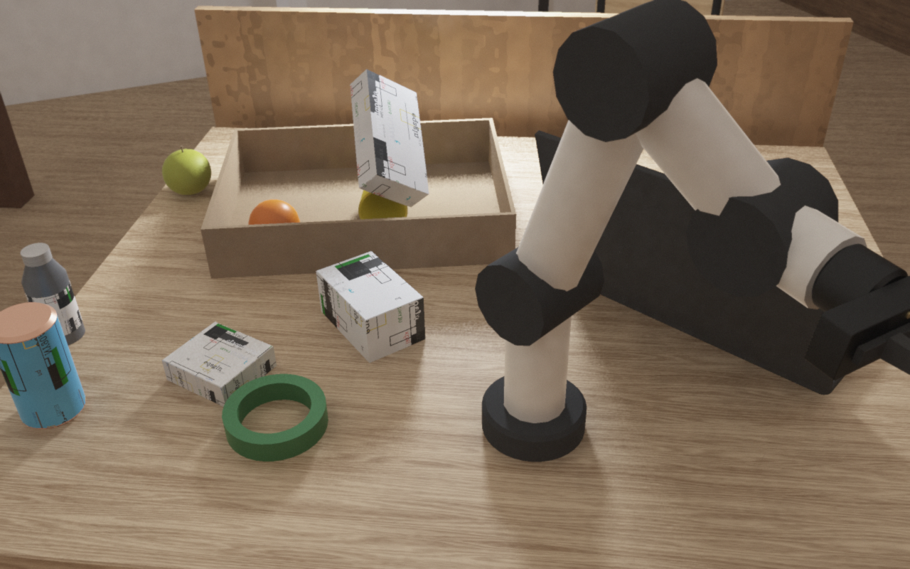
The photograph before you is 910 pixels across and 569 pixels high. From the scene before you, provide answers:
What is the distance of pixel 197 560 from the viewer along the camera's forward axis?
0.77 m

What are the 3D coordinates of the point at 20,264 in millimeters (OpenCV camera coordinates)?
(-1427, -66, 2853)

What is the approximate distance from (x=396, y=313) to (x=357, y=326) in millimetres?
48

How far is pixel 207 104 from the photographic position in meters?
3.92

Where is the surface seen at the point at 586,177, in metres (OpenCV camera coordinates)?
(0.101, -0.082, 0.665)

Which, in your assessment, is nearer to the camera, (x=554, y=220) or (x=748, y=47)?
(x=554, y=220)

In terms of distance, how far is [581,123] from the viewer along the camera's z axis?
0.63 meters

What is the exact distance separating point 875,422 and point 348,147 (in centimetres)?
84.2

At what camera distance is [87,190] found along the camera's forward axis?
326.7 centimetres

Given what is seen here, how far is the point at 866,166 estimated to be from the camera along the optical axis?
10.891 feet

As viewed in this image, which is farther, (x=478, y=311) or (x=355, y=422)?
(x=478, y=311)

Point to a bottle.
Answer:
[51, 289]

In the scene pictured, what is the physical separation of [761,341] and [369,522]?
18.19 inches

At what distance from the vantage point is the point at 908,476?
83.7cm

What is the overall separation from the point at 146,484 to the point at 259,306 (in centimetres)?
29.6

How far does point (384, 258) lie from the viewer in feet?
3.73

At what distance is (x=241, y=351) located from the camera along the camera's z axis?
96.4 centimetres
